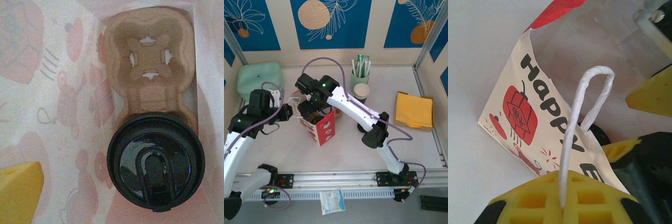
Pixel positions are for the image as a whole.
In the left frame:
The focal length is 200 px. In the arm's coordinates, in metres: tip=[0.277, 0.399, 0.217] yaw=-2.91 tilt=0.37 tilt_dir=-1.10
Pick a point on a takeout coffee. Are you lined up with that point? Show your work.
Takeout coffee: pixel (155, 162)
Where the gripper would land: (146, 128)
Error right in the picture ≈ 0.009 m
Error up in the picture ≈ -0.028 m
Picture right, in the arm's axes = (cos(yaw), sin(yaw)) = (cos(-2.91), sin(-2.91)) = (-0.973, -0.230)
Picture up, in the arm's axes = (-sin(yaw), cos(yaw)) = (0.230, -0.973)
Move = error right × picture right + error up × picture up = 0.009 × (-0.973, -0.230) + (-0.028) × (0.230, -0.973) = (-0.015, 0.025) m
Target = tip + move = (0.277, 0.399) + (-0.015, 0.025) = (0.262, 0.424) m
Length of the move = √((-0.015)² + 0.025²) = 0.029 m
Lined up (within 0.02 m)? 0.029 ≥ 0.02, so no
